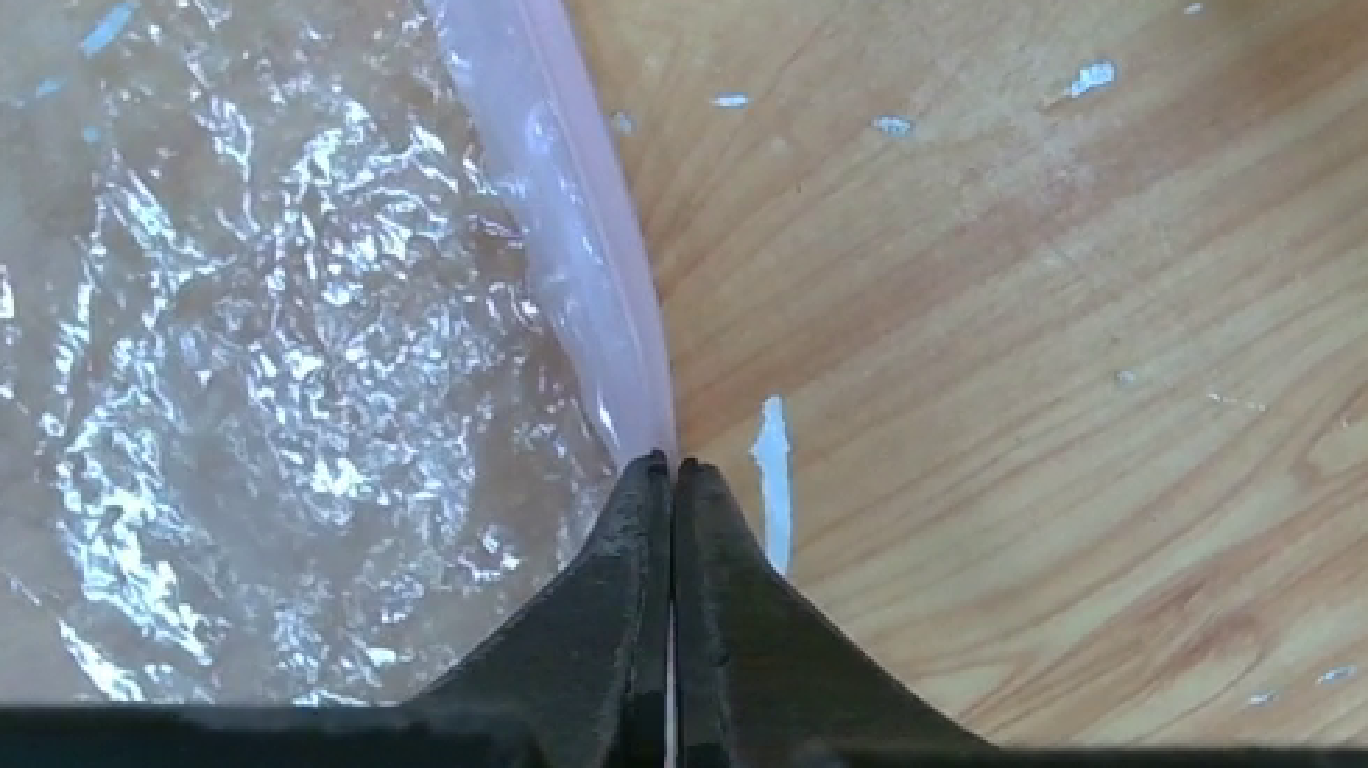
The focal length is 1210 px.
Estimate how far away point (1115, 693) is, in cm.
17.3
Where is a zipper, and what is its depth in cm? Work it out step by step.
Position in the image: (523, 34)
Edges: (449, 71), (572, 23)
Size in pixels = sqrt((572 - 449)^2 + (71 - 23)^2) = 132 px
Real size: about 1.7 cm
Distance from the camera = focal length * real size / size in pixels = 1210 * 1.7 / 132 = 15.6 cm
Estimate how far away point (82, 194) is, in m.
0.15
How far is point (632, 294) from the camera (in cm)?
15.9
